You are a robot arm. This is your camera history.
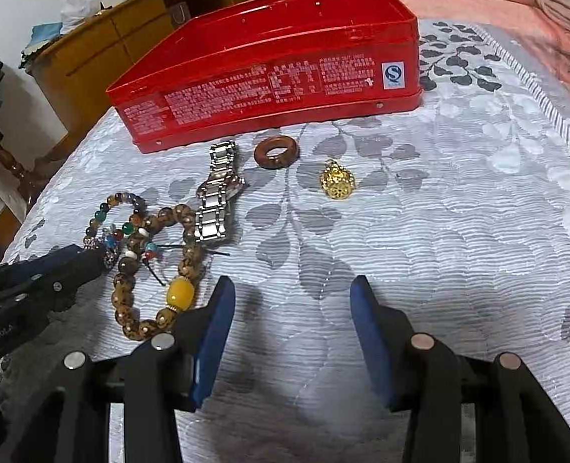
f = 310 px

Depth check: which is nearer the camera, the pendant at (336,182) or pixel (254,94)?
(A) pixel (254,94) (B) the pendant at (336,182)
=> (B) the pendant at (336,182)
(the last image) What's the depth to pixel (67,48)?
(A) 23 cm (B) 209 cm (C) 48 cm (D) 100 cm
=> (D) 100 cm
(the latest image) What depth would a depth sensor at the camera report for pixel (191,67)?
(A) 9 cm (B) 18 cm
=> (B) 18 cm
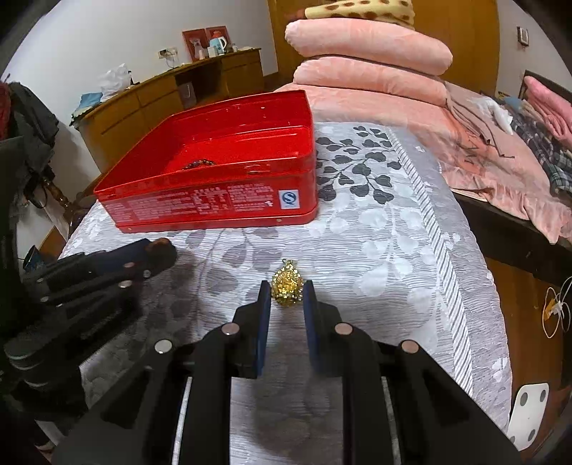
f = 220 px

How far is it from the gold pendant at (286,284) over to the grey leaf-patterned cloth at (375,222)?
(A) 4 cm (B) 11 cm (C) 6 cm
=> (B) 11 cm
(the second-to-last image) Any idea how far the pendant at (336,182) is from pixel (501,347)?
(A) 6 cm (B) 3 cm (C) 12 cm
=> (C) 12 cm
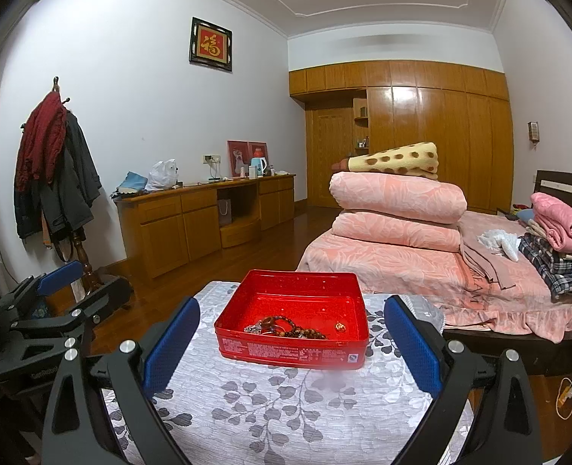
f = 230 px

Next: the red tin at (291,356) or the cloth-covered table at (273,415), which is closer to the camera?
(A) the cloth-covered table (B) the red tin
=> (A) the cloth-covered table
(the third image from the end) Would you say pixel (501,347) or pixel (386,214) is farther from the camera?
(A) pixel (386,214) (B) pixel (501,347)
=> (A) pixel (386,214)
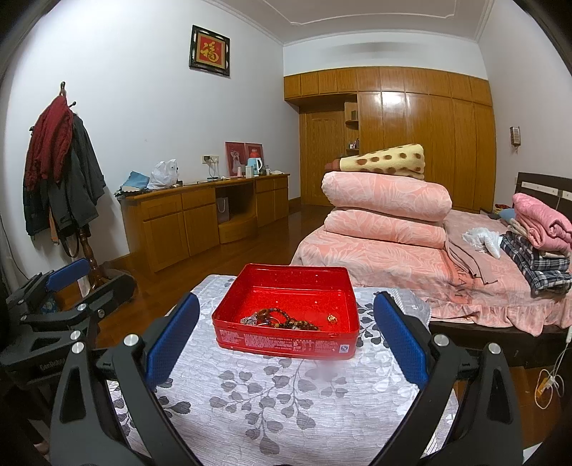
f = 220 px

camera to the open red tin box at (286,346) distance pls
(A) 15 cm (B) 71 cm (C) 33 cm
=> (C) 33 cm
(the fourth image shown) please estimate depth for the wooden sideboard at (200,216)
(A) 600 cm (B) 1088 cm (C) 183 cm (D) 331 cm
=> (C) 183 cm
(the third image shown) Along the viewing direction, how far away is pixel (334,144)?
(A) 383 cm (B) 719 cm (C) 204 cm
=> (A) 383 cm
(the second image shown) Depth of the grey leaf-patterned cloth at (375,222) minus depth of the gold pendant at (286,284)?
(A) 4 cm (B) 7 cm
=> (B) 7 cm
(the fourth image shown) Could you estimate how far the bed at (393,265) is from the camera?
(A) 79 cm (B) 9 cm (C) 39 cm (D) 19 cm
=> (A) 79 cm
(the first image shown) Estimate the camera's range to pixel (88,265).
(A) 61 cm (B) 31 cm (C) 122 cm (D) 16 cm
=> (D) 16 cm
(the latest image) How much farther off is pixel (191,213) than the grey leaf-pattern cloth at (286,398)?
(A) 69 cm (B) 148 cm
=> (B) 148 cm
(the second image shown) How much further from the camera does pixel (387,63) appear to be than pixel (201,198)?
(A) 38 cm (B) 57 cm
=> (A) 38 cm
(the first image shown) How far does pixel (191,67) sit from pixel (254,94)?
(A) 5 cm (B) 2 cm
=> (A) 5 cm
